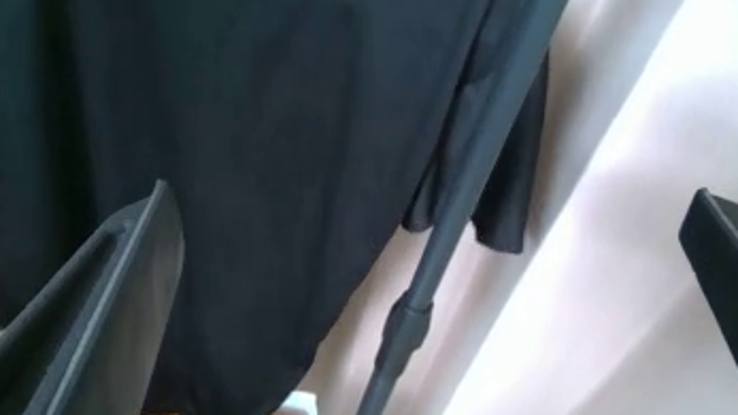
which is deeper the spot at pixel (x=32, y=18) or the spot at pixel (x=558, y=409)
the spot at pixel (x=558, y=409)
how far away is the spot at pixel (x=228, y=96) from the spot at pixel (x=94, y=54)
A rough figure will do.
11 centimetres
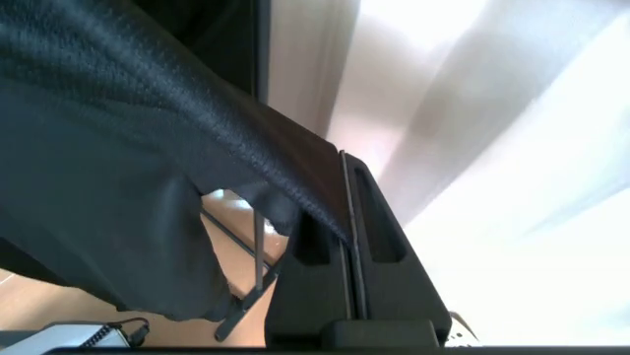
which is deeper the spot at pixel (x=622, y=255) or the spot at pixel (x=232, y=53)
the spot at pixel (x=232, y=53)
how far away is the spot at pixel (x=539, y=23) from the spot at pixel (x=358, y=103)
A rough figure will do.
30 centimetres
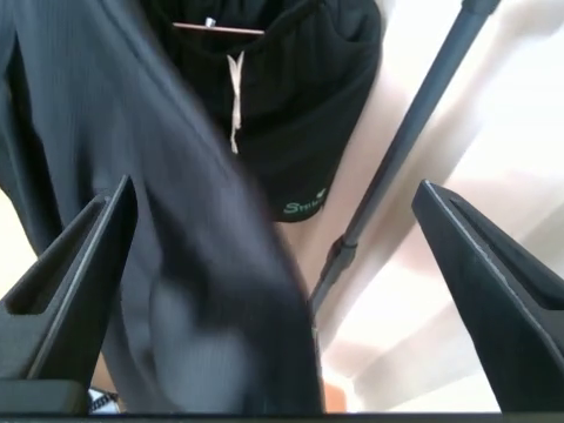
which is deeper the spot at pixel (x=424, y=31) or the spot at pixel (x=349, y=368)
the spot at pixel (x=349, y=368)
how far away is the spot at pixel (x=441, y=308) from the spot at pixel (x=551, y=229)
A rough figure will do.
31 centimetres
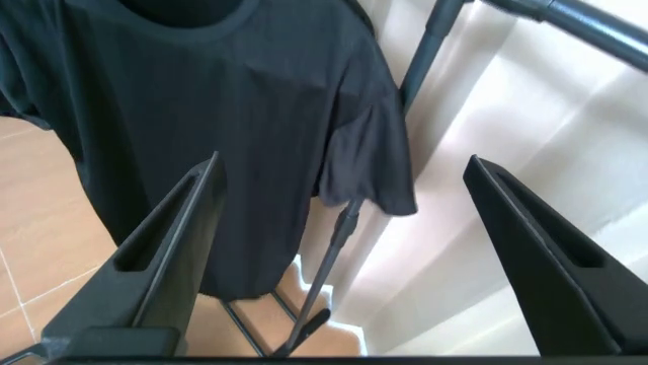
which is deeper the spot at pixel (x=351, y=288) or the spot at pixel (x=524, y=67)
the spot at pixel (x=351, y=288)
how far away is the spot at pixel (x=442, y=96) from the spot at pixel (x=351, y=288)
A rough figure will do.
73 centimetres
